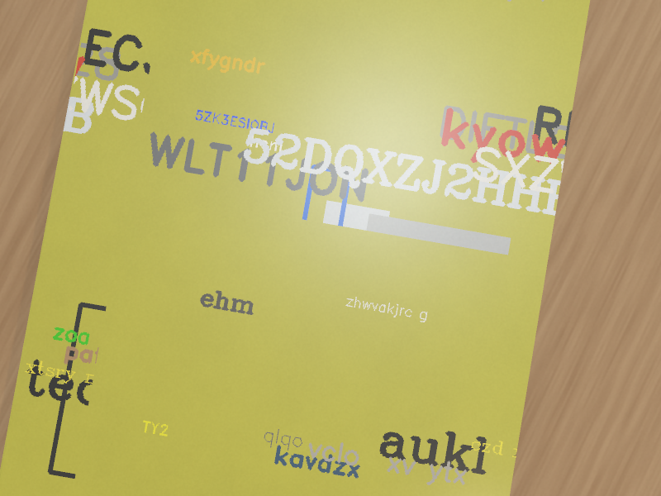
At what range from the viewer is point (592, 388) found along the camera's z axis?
21.0 centimetres

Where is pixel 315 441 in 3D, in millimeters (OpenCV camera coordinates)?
(-5, 63, 189)

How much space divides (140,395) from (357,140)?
109 mm

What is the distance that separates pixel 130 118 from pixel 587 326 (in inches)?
6.88

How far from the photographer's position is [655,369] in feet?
0.69

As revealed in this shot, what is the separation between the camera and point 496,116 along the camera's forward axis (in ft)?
0.63

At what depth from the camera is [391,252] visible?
19.1cm

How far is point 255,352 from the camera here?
19.0cm

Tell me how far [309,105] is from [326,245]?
1.83 inches

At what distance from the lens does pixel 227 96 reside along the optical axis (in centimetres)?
19.2

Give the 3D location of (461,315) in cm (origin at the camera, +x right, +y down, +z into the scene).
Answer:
(4.3, 2.2, 19.0)

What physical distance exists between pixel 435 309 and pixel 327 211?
0.05 meters

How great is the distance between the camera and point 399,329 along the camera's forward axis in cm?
19.0

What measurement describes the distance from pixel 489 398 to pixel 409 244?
56mm

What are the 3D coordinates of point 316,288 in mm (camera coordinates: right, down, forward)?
(-5, 13, 191)

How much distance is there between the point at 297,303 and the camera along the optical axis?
19.0cm

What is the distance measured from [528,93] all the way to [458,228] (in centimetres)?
5.0

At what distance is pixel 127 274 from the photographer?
0.626 ft
